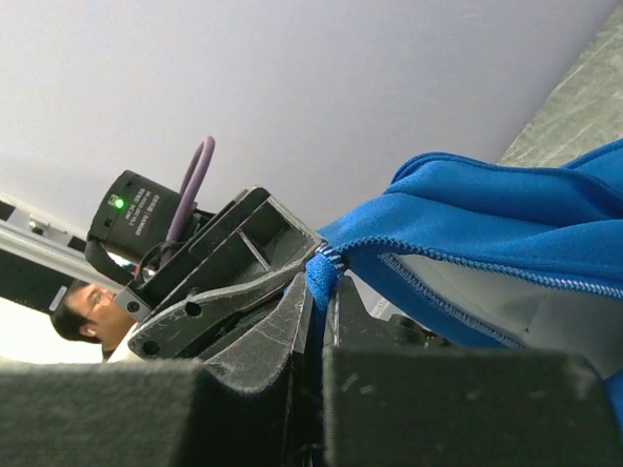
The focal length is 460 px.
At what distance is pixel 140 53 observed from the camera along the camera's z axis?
0.663m

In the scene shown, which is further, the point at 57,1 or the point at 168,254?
the point at 57,1

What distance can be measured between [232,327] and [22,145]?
668 millimetres

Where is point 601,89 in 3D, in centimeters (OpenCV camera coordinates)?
(38.6, -19.1, 57.2)

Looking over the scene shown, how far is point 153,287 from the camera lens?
24.9 cm

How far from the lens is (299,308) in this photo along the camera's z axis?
0.107 m

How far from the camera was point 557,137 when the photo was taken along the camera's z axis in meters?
0.614

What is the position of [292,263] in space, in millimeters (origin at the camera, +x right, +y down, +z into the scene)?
(-8, 13, 202)

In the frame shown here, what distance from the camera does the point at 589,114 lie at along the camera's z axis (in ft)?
1.874

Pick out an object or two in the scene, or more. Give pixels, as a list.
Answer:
- silvery zipper teeth [577,286]

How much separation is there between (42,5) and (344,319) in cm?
73.1

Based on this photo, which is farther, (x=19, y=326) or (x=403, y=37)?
(x=19, y=326)

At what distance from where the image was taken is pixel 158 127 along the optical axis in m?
0.710

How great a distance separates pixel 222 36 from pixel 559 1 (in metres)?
0.494

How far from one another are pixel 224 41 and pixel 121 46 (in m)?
0.145

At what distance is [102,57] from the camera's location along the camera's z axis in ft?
2.187

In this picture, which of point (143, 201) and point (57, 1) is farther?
point (57, 1)

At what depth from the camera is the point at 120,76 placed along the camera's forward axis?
0.677 meters
